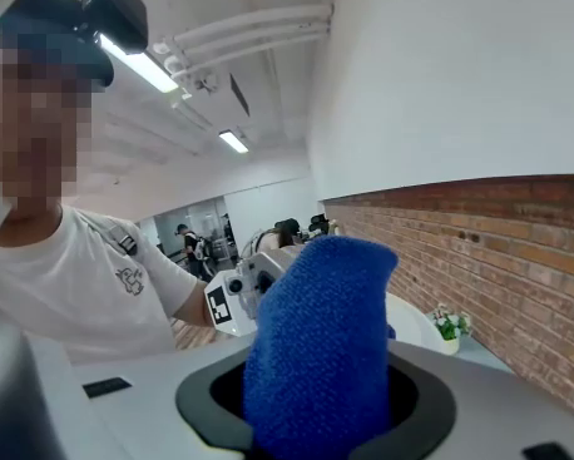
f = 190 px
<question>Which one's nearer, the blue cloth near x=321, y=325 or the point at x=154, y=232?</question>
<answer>The blue cloth near x=321, y=325</answer>
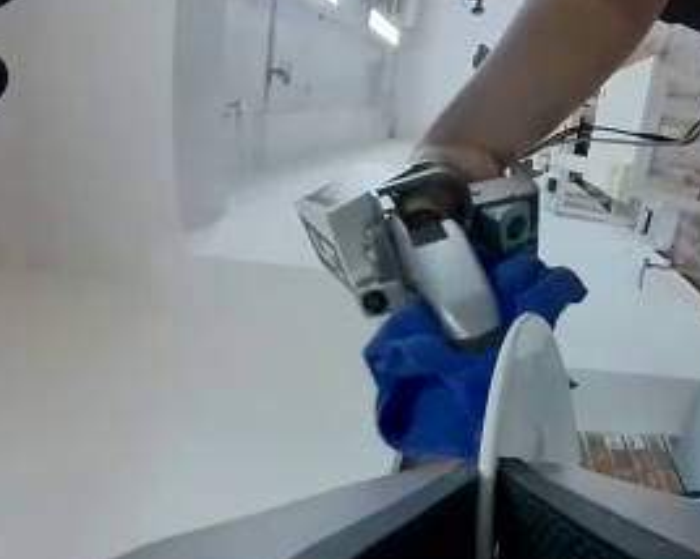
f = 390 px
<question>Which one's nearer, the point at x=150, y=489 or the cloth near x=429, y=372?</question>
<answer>The cloth near x=429, y=372</answer>
